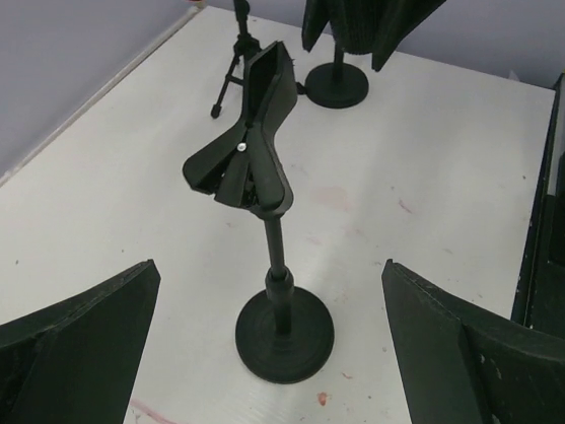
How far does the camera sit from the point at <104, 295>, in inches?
4.3 in
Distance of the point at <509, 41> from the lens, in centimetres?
69.4 cm
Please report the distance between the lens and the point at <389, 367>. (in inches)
16.4 in
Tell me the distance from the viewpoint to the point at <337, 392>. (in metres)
0.404 m
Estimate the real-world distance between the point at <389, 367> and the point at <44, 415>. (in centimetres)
39.3 cm
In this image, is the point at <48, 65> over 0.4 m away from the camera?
yes
